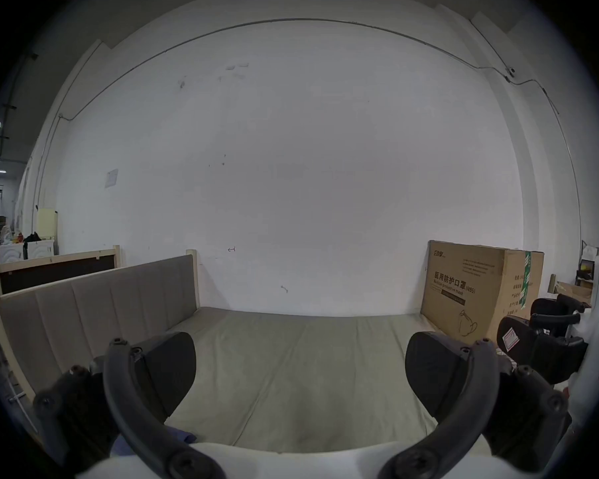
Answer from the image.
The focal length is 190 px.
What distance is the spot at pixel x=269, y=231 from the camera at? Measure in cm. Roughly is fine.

109 cm

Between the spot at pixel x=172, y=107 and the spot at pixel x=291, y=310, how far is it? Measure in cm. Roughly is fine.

185 cm

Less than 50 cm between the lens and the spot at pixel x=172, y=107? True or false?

false

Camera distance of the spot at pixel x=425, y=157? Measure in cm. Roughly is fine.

102 cm

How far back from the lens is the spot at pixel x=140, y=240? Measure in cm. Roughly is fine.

114 cm

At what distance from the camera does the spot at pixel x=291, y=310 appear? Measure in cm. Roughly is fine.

110 cm

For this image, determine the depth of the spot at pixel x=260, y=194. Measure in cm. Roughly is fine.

108 cm

